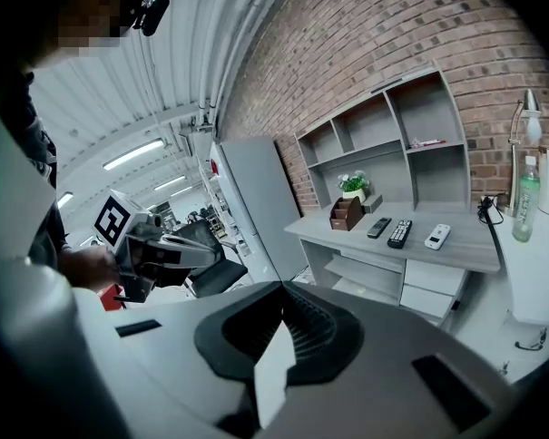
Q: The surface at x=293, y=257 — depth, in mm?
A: About 1425 mm.
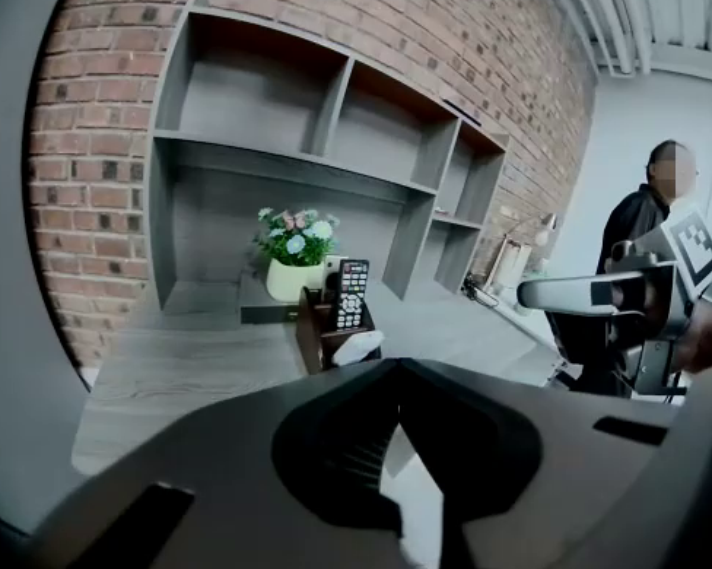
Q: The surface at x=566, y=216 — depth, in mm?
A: About 1262 mm.
